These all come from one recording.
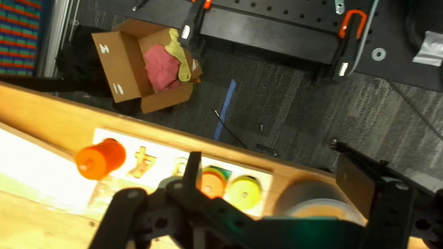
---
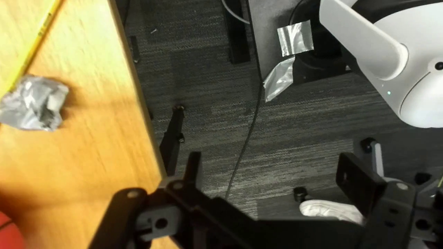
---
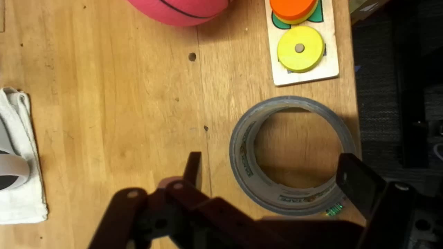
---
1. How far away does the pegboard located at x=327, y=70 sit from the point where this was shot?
about 0.208 meters
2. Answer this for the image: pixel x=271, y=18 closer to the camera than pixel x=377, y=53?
yes
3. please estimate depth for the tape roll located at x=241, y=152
about 0.215 meters
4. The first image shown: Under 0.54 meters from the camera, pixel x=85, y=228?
yes
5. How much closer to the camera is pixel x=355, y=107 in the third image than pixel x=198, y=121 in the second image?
0.958 meters
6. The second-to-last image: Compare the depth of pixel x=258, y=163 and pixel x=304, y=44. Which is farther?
pixel x=258, y=163
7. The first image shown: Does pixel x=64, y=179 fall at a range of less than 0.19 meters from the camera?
no
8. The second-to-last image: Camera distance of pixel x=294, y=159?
about 1.281 meters
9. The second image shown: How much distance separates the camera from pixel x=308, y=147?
about 1.270 meters
